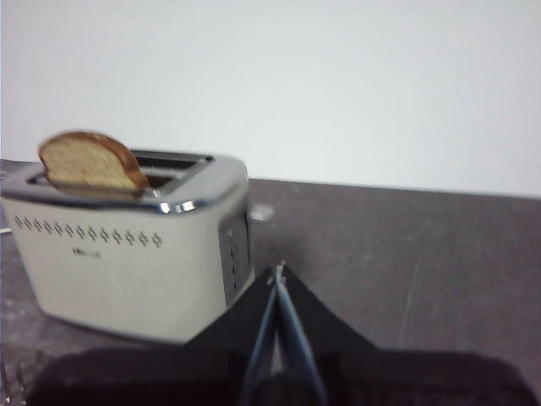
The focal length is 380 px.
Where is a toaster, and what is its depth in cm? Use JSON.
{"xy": [150, 262], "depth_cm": 36.3}
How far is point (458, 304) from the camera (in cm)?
47.7
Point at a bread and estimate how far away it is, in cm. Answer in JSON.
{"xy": [79, 160], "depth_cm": 37.4}
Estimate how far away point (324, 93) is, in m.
0.752
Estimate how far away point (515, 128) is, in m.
0.694
